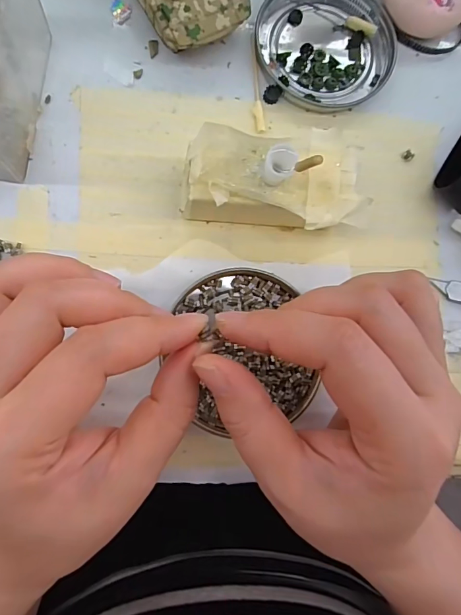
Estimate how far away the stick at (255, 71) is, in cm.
23.4
